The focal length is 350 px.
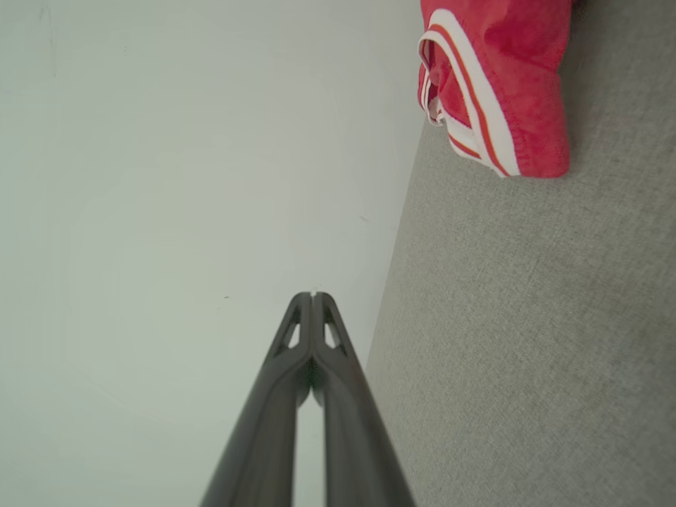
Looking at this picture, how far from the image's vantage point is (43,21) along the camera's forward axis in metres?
0.359

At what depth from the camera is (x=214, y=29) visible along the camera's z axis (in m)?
0.398

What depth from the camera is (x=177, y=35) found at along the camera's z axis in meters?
0.394

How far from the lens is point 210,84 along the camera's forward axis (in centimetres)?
41.2
